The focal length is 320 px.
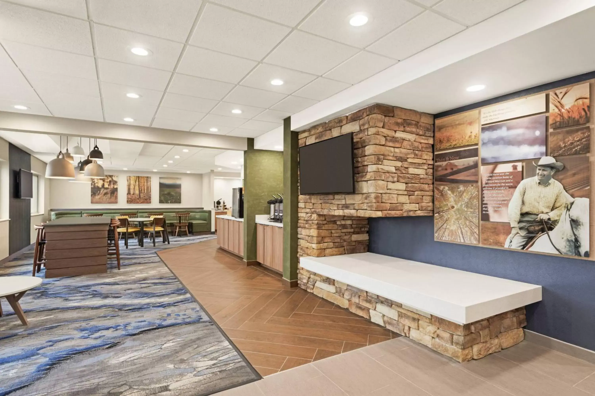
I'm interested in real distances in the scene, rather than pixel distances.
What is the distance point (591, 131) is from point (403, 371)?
89.7 inches

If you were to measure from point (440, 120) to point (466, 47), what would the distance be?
1363 millimetres

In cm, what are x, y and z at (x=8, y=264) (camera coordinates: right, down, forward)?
(-573, 131, 639)

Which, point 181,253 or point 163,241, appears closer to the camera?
point 181,253

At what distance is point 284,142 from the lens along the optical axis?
4.76 metres

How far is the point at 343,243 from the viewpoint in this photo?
432 centimetres

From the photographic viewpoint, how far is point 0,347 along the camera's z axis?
273cm

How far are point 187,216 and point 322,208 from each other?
336 inches

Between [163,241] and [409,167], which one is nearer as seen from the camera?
[409,167]

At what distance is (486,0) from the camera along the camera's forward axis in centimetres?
190

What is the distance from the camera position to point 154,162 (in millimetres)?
9742

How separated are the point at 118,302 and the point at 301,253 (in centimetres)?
238

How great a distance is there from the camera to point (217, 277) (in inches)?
204

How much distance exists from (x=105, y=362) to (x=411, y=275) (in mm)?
2666

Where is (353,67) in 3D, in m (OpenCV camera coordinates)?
(0.50, -1.16, 2.86)

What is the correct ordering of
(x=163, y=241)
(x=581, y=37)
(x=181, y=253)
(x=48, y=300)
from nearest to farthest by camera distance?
(x=581, y=37) → (x=48, y=300) → (x=181, y=253) → (x=163, y=241)

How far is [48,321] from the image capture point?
332cm

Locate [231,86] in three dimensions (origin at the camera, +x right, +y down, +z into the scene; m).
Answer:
(-0.69, -1.16, 3.36)

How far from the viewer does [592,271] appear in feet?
8.00

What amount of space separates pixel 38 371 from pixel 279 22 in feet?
9.92

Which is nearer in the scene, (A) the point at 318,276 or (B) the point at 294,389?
(B) the point at 294,389

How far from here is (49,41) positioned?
239cm

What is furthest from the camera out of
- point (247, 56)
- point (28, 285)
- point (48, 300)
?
point (48, 300)
